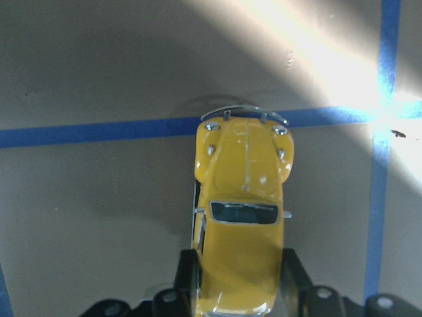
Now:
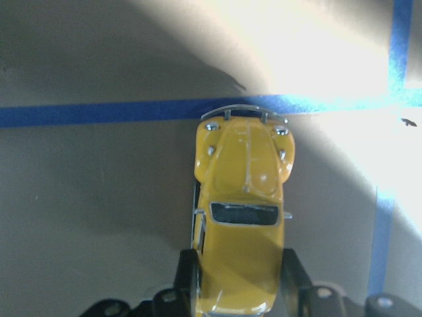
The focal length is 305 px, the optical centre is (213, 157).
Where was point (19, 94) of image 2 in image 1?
[39, 116]
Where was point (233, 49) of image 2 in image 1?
[233, 71]
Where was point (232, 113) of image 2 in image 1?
moved
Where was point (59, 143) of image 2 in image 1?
[75, 159]
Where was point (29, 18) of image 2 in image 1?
[47, 47]
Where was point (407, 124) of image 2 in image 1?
[396, 135]
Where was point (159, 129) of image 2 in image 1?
[167, 145]
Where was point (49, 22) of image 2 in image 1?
[65, 51]
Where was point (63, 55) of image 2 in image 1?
[79, 80]
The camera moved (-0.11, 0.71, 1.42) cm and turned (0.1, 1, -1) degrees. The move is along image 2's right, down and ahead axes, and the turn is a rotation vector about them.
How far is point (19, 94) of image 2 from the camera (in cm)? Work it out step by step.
Same point in image 1: (39, 116)
Lens distortion: small
Without the rotation = (39, 116) rotated by (-0.1, -1, 1) degrees = (33, 113)
Shift in y = 113 − 94 = 19 px
Pixels from centre = 113 − 157 = -44 px
Depth = (focal length × move down − pixels from centre × move ahead) / shift = (305 × 0.71 − (-44) × 1.42) / 19 = (216.55 − (-62.48)) / 19 = 279.03 / 19 = 14.7 cm
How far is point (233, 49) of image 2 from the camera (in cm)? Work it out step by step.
Same point in image 1: (233, 71)
Lens distortion: small
Without the rotation = (233, 71) rotated by (-0.1, -1, 1) degrees = (229, 72)
Shift in y = 72 − 49 = 23 px
Pixels from centre = 72 − 157 = -85 px
Depth = (focal length × move down − pixels from centre × move ahead) / shift = (305 × 0.71 − (-85) × 1.42) / 23 = (216.55 − (-120.7)) / 23 = 337.25 / 23 = 14.7 cm
